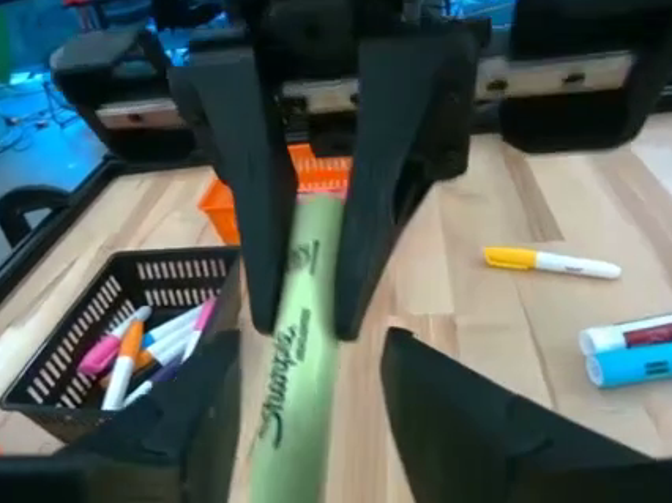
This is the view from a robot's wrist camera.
Which direction, left or right as seen in the image, should the yellow-green highlighter near column 291, row 443 be nudged to get it farther from the pink marker near column 98, row 358?
[A] left [B] right
B
Using pixel coordinates with the origin at the top-left corner, does the pink marker near column 98, row 358 have a smaller x value than the yellow-green highlighter near column 291, row 443?
[A] yes [B] no
A
